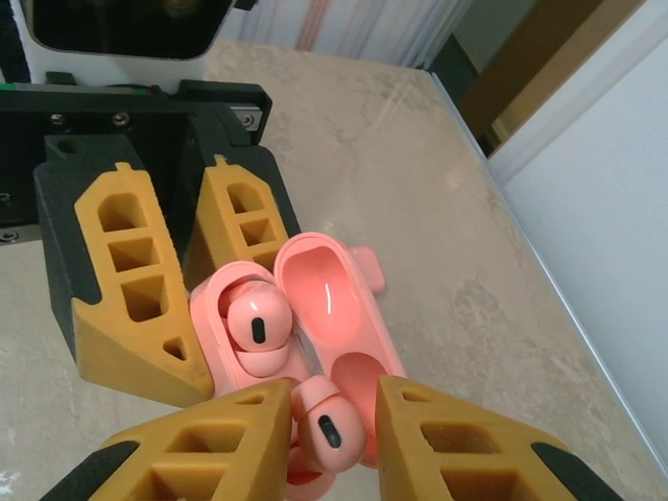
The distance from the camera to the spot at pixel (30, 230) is 5.3 in.
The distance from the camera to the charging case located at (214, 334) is 3.7 in.
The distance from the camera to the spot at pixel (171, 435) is 2.6 in.
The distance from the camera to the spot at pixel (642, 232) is 23.1 in.
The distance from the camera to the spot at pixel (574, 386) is 20.7 in.
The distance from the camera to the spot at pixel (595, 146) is 25.2 in.
